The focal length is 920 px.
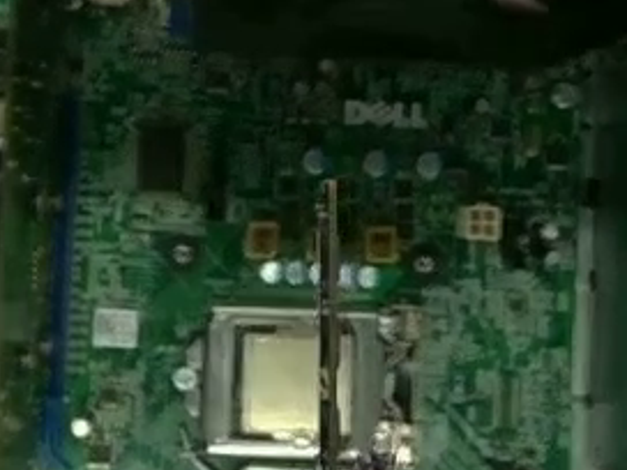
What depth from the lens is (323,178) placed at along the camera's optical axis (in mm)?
288

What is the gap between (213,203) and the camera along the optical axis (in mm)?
284

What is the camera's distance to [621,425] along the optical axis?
28.5cm

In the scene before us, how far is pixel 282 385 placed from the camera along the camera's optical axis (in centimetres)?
28.4

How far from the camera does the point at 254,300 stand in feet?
0.942

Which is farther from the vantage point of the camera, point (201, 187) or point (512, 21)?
point (201, 187)

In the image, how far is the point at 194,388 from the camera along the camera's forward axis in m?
0.285

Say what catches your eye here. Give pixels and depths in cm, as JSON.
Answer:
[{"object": "motherboard", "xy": [508, 351], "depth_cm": 29.6}, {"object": "short white printed word", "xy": [381, 114], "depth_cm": 28.9}, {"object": "CPU socket", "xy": [284, 383], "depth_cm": 28.4}]

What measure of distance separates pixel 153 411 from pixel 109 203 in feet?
0.215

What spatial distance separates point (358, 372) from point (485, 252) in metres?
0.055

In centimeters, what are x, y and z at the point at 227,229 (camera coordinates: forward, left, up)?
(28.6, 2.7, 0.2)

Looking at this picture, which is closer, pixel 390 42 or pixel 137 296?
pixel 390 42

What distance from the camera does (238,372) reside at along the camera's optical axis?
284 mm

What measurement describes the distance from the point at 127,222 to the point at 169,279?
0.87 inches

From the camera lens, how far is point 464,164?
0.958 ft

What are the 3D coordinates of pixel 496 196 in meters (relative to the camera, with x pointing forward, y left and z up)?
(0.293, -0.058, 0.012)

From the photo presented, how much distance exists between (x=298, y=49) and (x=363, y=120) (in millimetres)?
58

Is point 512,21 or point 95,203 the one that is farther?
point 95,203
